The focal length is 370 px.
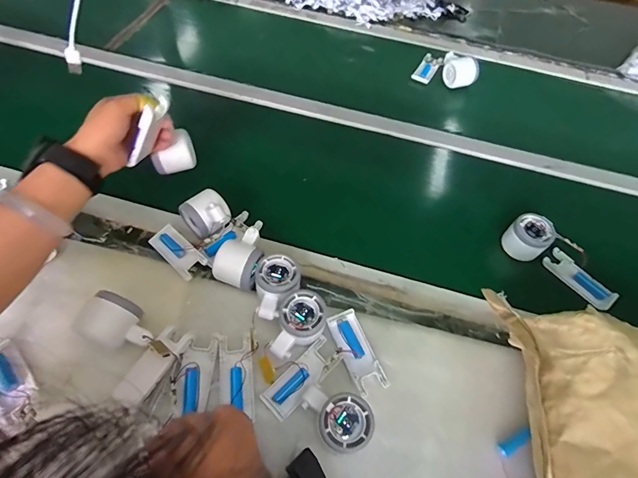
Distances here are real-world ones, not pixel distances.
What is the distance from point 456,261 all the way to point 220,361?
0.552m

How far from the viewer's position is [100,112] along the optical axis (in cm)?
42.5

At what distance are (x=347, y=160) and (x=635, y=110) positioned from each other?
726 millimetres

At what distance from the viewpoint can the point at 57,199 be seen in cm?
41.0

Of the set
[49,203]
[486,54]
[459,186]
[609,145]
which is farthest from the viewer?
[609,145]

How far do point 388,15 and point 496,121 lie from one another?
1.322 ft

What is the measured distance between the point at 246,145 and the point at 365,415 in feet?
2.073

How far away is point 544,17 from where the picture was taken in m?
1.027

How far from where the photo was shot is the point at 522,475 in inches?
16.24

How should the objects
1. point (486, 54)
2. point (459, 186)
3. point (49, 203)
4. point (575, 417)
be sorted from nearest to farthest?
point (575, 417) → point (49, 203) → point (459, 186) → point (486, 54)

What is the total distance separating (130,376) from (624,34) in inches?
52.99

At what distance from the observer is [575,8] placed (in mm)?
1048

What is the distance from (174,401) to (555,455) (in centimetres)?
38.2

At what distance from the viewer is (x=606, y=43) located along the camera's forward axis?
95.2 cm

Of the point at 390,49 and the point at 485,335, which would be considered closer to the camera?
the point at 485,335

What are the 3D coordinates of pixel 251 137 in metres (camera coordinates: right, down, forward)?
(-0.151, -0.227, 0.834)

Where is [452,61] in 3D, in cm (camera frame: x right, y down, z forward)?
(28.3, -37.7, 79.1)

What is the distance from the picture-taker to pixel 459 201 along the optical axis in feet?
2.648

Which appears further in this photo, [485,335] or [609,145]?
[609,145]

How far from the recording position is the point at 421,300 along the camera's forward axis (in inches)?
20.84

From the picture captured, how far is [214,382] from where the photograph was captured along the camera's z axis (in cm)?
44.8

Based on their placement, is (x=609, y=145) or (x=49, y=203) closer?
(x=49, y=203)

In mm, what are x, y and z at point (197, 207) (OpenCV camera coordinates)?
(-173, -45, 529)
